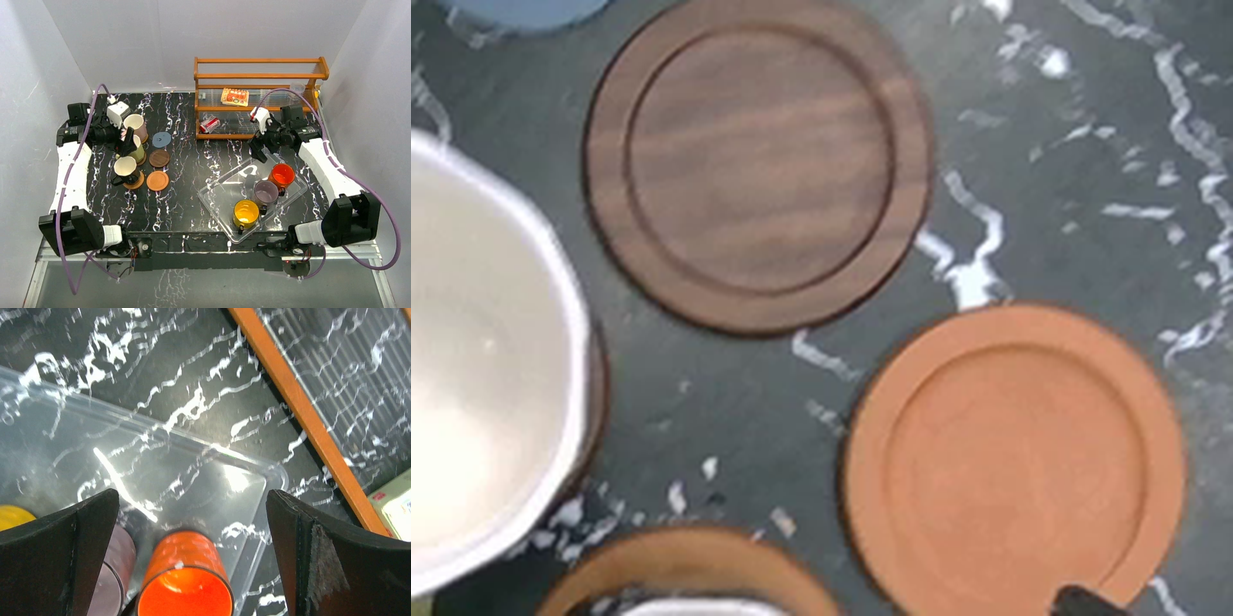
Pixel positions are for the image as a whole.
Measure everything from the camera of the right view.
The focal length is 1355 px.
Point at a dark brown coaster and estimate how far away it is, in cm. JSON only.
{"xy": [756, 156], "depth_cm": 34.5}
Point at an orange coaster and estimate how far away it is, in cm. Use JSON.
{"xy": [1011, 479], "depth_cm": 34.9}
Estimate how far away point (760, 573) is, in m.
0.35
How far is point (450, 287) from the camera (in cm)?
31.8
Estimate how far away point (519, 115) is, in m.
0.35
